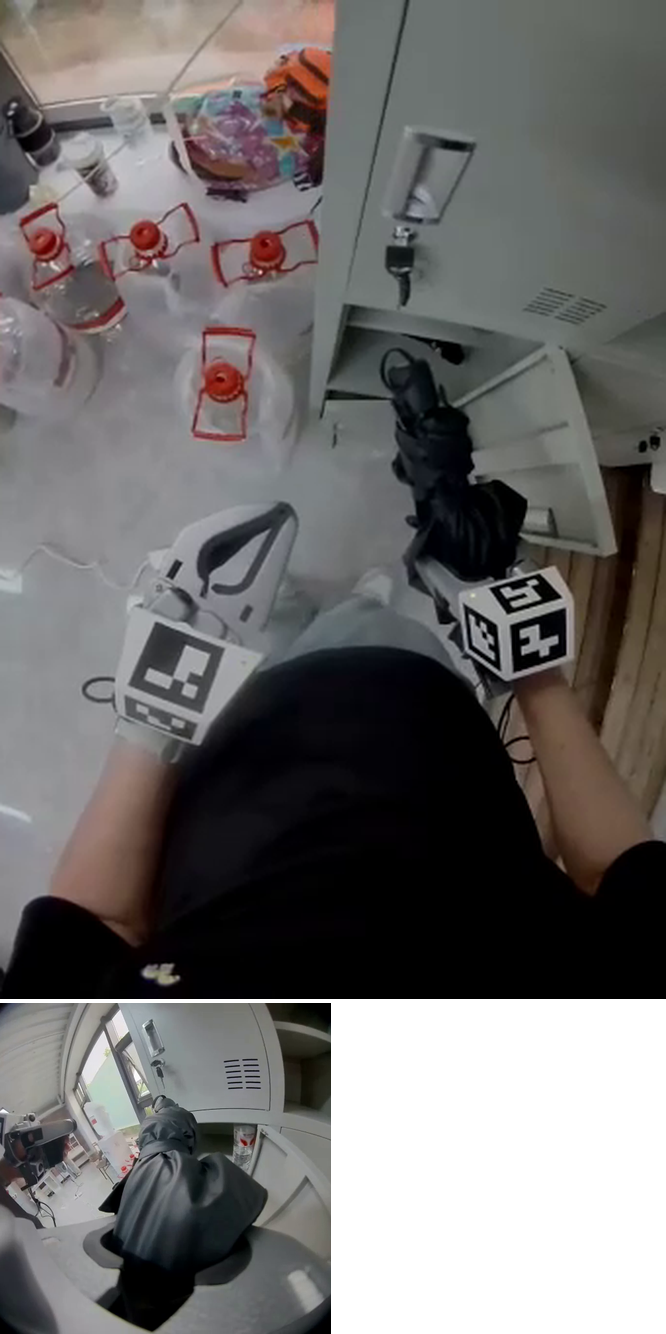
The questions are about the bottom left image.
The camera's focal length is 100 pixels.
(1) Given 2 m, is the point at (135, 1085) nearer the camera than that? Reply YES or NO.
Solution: YES.
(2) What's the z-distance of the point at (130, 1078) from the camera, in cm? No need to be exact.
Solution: 96 cm.
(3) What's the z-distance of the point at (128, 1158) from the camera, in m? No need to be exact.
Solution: 1.32 m.
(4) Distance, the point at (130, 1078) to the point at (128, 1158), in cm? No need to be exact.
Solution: 111 cm.
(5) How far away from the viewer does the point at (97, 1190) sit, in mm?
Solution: 1815 mm.
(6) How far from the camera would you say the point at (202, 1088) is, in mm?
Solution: 176 mm.
